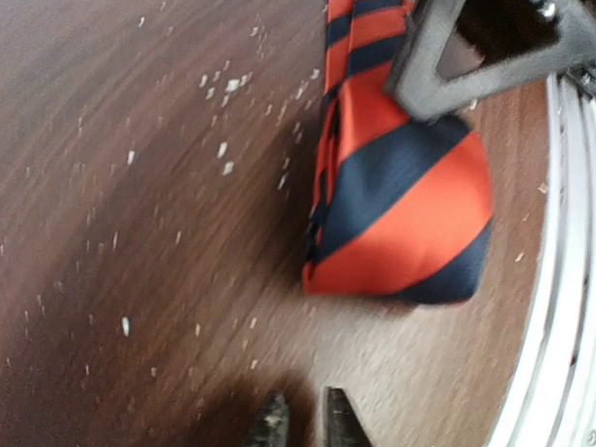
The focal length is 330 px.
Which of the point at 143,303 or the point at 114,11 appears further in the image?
the point at 114,11

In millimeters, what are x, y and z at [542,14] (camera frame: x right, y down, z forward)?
(81, -71, 73)

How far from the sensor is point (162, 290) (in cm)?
11.3

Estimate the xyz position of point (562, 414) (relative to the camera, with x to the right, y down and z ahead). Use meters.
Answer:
(0.137, 0.098, 0.111)

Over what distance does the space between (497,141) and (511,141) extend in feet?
0.045

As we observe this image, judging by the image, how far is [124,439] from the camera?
90mm

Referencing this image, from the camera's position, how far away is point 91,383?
9.5 centimetres

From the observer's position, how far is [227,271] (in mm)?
120

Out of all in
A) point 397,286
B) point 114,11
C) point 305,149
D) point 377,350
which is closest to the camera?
point 397,286

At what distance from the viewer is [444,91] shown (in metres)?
0.095

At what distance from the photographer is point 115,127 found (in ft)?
0.447

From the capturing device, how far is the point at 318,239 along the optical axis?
0.304 feet

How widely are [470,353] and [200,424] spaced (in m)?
0.112

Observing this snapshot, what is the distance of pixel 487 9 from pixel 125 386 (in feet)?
0.676

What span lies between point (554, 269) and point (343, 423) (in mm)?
151

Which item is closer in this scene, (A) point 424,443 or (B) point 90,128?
(A) point 424,443

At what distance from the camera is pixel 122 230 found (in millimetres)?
119

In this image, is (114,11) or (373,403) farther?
(114,11)

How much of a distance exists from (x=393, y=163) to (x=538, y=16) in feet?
0.256

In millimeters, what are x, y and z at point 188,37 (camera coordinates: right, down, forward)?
(-64, -109, 165)

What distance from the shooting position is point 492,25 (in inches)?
4.29

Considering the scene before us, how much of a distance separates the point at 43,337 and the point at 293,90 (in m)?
0.160

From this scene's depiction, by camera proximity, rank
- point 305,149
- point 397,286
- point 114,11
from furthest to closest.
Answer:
point 114,11 > point 305,149 > point 397,286
